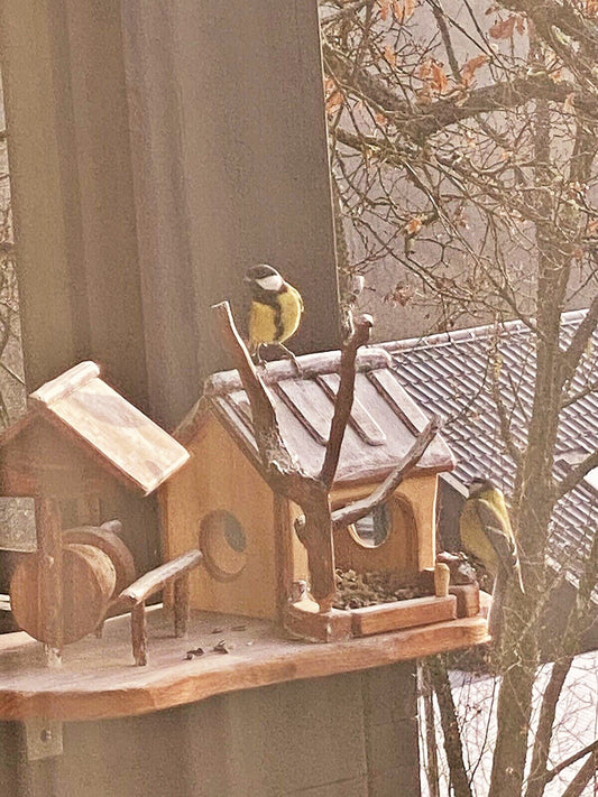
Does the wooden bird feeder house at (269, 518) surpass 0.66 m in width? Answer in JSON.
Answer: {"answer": false}
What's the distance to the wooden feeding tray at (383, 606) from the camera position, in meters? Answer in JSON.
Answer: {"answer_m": 2.07}
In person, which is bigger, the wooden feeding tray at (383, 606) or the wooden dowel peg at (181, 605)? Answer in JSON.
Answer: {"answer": "wooden feeding tray"}
